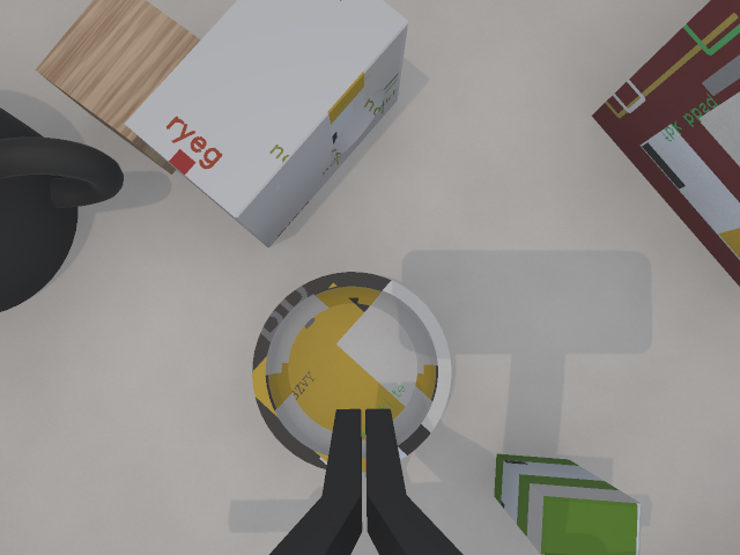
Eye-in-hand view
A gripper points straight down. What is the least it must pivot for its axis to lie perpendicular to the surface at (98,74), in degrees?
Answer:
0 deg
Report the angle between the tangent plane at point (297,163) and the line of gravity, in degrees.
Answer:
0 deg
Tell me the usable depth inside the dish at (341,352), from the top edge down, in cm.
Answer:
1.6 cm
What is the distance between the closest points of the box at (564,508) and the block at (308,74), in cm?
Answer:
10.8 cm
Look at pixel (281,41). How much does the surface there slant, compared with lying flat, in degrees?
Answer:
0 deg
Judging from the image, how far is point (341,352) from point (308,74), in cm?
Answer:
9.2 cm
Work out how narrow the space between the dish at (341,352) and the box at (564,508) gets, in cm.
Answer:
2.6 cm
